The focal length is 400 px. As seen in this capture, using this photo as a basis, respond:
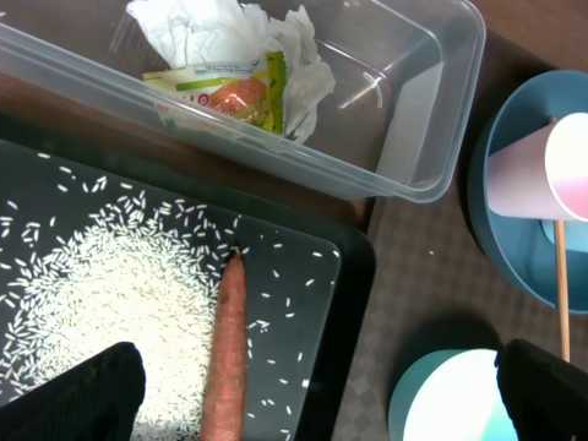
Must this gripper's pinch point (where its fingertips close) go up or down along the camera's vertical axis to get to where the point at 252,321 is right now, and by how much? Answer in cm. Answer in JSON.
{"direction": "down", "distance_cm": 3.8}

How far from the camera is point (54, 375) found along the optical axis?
25.2 centimetres

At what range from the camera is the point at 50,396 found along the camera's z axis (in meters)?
0.069

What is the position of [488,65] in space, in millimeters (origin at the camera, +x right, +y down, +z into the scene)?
(179, -143, 356)

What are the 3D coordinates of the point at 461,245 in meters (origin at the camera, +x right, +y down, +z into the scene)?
(0.143, 0.022, 0.332)

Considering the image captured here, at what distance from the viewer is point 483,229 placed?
30.2 cm

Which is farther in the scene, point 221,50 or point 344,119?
point 344,119

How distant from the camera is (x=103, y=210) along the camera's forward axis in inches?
10.43

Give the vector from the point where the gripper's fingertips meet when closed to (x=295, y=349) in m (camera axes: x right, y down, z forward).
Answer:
(-0.003, 0.061, 0.196)

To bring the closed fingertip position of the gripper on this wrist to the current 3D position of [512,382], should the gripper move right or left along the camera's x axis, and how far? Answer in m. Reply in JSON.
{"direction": "right", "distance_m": 0.042}

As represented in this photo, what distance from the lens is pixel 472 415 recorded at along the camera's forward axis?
0.314m

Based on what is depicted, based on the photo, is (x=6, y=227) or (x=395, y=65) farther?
(x=395, y=65)

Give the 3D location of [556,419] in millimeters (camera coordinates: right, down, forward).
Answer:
(46, 35, 66)

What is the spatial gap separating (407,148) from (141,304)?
207 millimetres

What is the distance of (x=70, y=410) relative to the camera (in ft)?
0.233

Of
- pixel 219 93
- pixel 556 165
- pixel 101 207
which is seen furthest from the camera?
pixel 556 165

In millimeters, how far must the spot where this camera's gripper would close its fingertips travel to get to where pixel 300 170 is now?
170

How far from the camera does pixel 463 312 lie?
0.329m

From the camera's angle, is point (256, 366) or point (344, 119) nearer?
point (256, 366)

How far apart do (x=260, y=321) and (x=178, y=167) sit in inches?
4.82

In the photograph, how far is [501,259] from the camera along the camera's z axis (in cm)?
29.0

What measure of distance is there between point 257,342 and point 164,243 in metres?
0.095

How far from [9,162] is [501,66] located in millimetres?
400

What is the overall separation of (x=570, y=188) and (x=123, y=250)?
325 mm

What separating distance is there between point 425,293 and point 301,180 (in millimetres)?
140

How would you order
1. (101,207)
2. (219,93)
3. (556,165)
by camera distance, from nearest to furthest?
(219,93), (101,207), (556,165)

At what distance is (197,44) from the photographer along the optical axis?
10.17 inches
